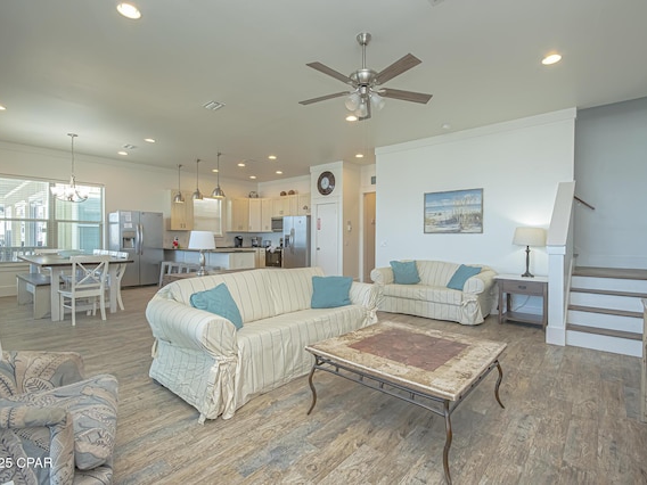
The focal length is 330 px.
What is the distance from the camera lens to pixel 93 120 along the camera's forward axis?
16.4 ft

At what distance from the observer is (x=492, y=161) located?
5112 millimetres

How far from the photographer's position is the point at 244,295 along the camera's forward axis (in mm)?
3113

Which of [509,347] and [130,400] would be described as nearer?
[130,400]

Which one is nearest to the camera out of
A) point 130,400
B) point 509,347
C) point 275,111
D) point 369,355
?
point 369,355

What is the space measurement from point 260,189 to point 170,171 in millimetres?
2747

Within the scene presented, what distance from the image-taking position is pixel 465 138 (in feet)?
17.6

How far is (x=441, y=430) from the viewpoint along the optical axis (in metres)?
2.09

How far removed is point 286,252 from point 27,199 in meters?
5.41

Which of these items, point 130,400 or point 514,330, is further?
point 514,330

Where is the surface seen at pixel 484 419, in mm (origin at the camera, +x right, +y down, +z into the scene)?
(1111, 1218, 2204)

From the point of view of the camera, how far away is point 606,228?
502 centimetres

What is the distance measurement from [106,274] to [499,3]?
5841 mm

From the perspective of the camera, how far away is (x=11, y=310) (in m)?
5.40

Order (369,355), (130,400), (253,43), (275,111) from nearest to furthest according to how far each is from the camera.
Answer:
(369,355) < (130,400) < (253,43) < (275,111)

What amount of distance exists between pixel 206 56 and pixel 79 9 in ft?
3.19

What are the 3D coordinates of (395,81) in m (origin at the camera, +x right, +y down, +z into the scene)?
(0.81, -1.80, 3.60)

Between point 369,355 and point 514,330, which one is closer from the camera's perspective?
point 369,355

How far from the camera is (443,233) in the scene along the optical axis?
5.65 meters

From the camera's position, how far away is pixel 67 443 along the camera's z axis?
42.7 inches

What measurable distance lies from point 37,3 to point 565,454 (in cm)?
471

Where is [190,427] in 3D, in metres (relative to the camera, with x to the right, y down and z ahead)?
(-0.87, 1.21, 2.17)

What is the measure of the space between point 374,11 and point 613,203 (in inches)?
195
